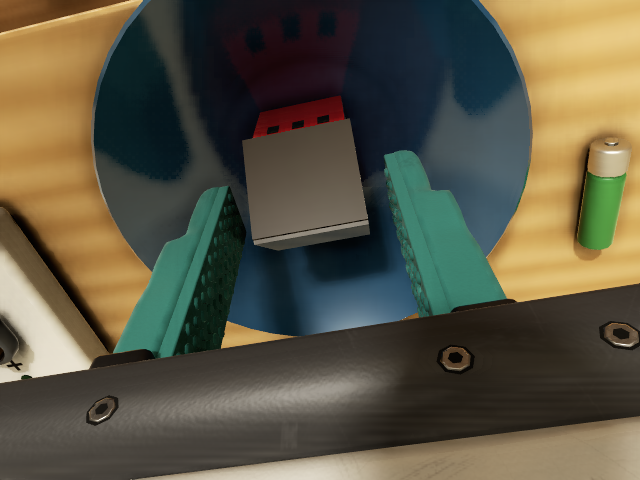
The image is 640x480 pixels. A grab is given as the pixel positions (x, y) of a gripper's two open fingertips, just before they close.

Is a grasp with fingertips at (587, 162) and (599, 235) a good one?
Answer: No

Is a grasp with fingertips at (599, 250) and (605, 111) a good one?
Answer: Yes

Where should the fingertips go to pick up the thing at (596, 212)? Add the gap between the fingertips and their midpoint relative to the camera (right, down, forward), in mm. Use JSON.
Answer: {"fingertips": [[553, 197], [638, 182]], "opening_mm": 36, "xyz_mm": [120, -22, 194]}

